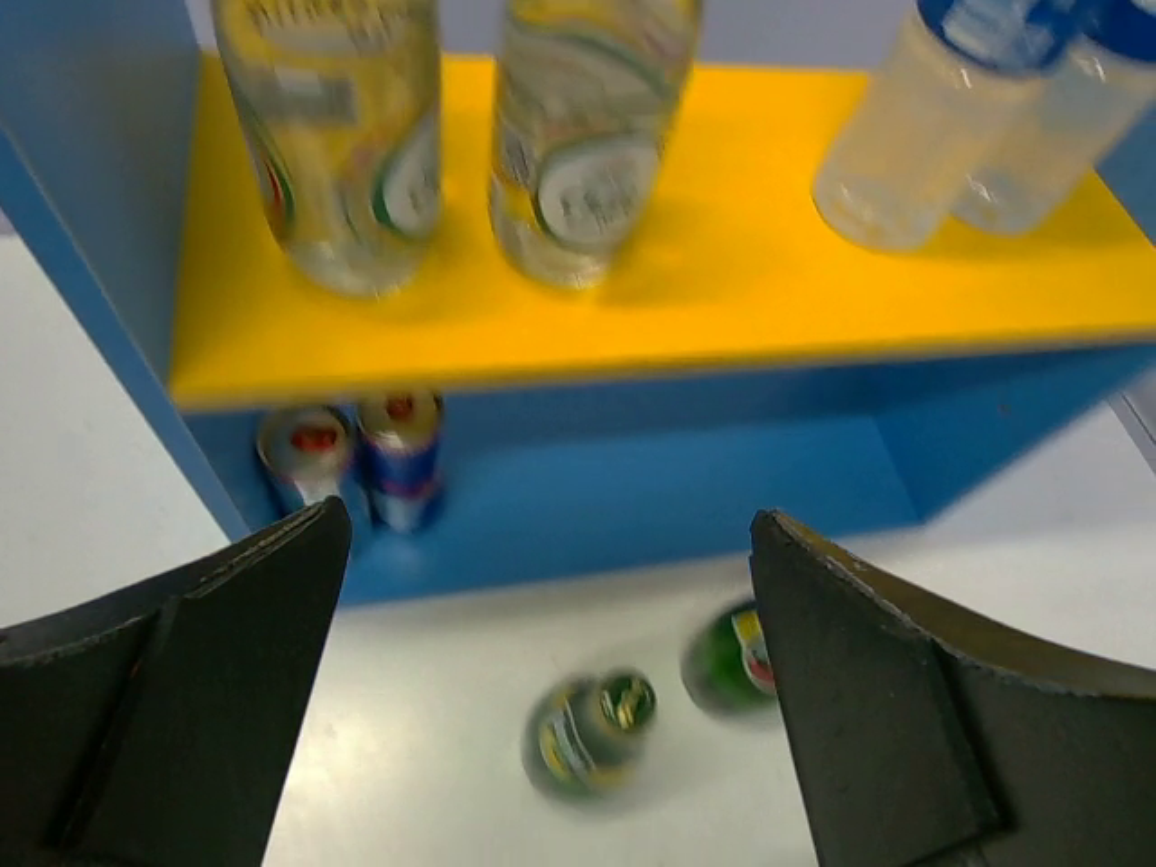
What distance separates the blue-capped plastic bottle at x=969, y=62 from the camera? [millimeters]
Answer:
273 millimeters
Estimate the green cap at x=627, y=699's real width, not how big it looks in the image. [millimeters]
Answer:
24 millimeters
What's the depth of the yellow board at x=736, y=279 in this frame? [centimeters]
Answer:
31.9 centimeters
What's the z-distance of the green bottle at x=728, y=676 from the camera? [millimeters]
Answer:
427 millimeters
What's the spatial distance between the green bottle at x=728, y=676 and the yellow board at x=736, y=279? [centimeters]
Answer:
24.3 centimeters
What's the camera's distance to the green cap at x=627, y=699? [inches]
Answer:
12.1 inches
